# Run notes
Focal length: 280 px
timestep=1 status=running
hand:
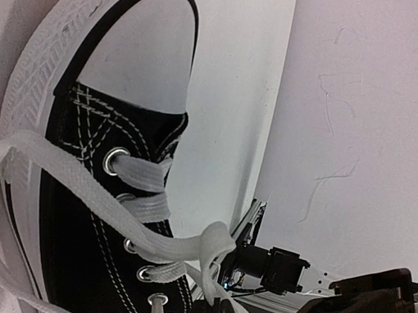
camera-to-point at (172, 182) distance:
22.0 centimeters
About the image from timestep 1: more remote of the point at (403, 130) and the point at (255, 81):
the point at (403, 130)
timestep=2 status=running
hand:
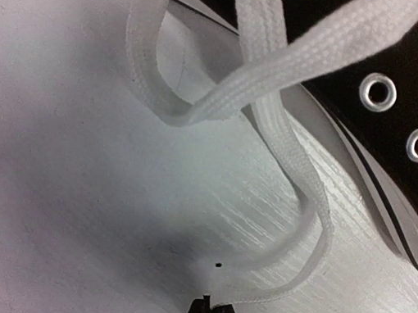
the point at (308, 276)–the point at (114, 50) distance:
10.8 centimeters
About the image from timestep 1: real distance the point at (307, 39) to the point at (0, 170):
64.9 centimeters
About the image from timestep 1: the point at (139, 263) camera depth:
9.7 centimeters
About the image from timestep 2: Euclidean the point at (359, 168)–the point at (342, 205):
1.5 centimeters
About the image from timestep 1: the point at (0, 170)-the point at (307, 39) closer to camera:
the point at (0, 170)
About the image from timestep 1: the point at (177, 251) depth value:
8.6 centimeters
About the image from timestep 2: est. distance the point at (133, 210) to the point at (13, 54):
7.9 centimeters
